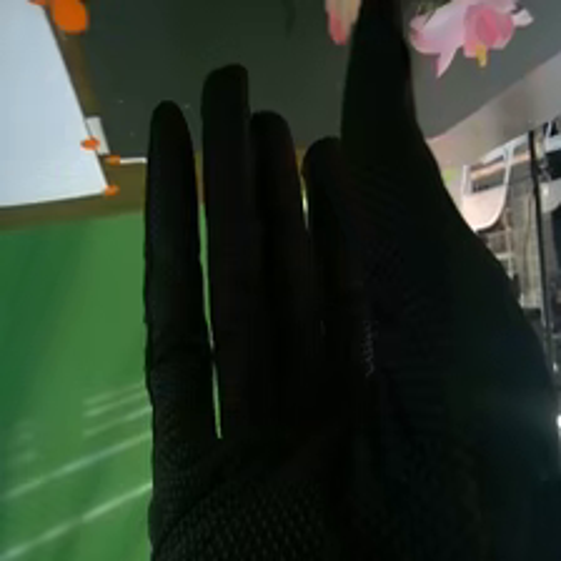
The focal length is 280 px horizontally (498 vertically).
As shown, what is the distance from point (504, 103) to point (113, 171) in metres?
0.473

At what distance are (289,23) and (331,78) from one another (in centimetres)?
6.5

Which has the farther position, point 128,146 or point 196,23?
point 128,146

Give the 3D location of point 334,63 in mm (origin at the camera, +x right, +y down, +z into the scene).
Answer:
(40, -94, 221)

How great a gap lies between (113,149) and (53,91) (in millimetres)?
67

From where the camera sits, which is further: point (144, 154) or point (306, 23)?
point (144, 154)

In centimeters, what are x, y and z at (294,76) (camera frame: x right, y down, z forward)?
(0.9, -9.0, 22.2)

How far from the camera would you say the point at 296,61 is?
0.210 meters

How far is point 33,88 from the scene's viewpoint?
165mm

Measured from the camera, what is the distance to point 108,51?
159 millimetres

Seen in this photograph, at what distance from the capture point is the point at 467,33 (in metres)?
0.173

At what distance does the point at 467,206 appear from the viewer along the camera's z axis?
94.53 inches

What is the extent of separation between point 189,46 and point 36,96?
0.308 feet

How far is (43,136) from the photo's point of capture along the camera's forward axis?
7.92 inches

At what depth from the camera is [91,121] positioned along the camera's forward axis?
0.203 meters

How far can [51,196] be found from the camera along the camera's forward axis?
277mm

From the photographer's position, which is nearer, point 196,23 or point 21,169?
point 196,23

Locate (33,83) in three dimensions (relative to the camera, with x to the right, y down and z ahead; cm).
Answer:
(-14.5, -6.4, 16.3)

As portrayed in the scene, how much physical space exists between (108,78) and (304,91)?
0.472 ft

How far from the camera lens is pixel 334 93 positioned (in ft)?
0.829

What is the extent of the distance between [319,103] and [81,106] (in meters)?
0.185
